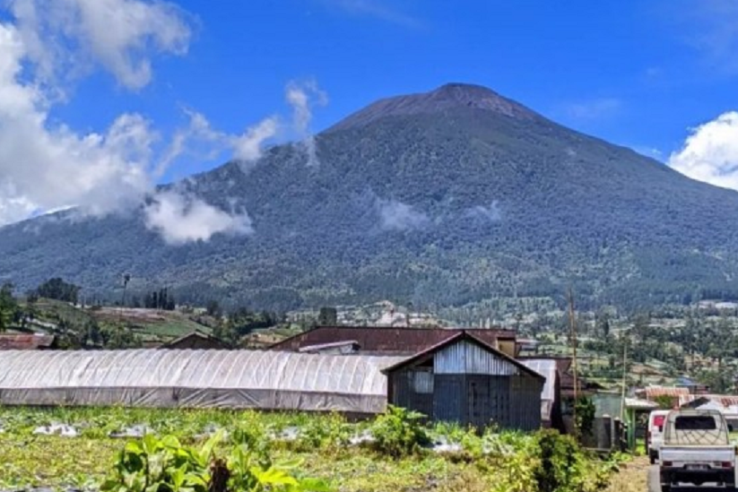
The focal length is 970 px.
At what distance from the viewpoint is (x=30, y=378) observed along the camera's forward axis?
3782 cm

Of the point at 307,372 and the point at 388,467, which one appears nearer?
the point at 388,467

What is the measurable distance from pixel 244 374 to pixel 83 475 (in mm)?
23914

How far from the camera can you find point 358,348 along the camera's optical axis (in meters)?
57.0

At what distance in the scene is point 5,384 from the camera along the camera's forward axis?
37655 mm

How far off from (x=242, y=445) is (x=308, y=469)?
1412 centimetres

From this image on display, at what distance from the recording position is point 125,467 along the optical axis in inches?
173

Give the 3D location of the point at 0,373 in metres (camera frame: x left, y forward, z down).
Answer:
(14.61, 38.34, 5.05)

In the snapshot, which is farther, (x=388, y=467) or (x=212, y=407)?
(x=212, y=407)

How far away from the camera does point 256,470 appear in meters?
3.95

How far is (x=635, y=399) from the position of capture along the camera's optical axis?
7107 cm

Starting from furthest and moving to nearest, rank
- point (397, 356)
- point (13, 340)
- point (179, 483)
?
point (13, 340) → point (397, 356) → point (179, 483)

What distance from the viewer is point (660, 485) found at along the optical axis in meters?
22.0

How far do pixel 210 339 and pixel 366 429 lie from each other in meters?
31.0

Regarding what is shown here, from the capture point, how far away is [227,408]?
3612cm

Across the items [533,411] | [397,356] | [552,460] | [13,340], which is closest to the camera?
[552,460]

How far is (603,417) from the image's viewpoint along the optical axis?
41.6 m

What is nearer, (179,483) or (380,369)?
(179,483)

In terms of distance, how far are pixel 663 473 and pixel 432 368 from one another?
1521cm

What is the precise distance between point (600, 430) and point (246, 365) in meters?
15.1

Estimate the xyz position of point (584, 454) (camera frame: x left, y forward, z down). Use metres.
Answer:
(-5.20, 23.55, 5.05)

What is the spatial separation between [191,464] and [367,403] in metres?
32.9

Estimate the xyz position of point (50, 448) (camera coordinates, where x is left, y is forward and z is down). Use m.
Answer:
(6.32, 19.21, 4.03)
